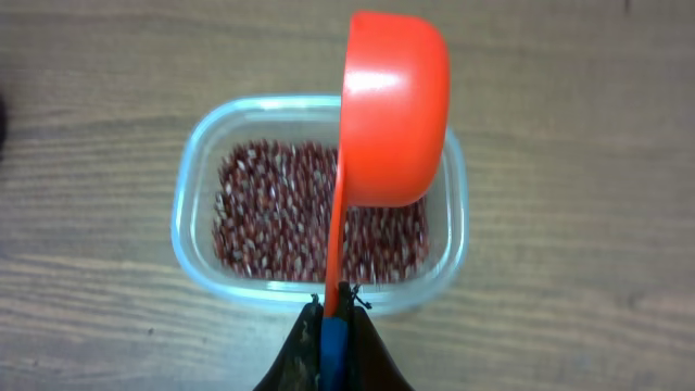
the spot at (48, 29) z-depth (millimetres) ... 312
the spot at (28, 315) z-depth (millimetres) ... 243
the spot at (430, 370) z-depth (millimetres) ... 231
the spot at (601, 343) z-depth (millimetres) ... 235
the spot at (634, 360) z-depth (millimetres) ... 232
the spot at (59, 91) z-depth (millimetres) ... 293
